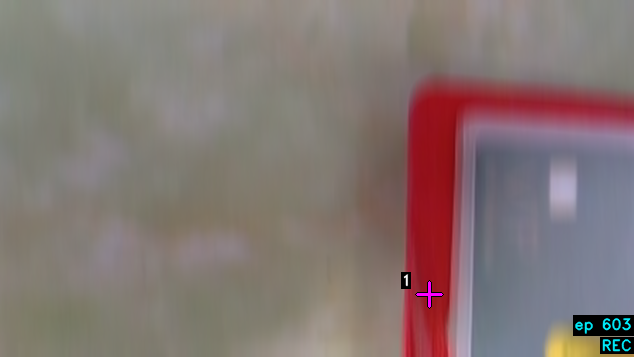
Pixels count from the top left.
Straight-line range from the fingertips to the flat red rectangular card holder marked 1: 52 millimetres.
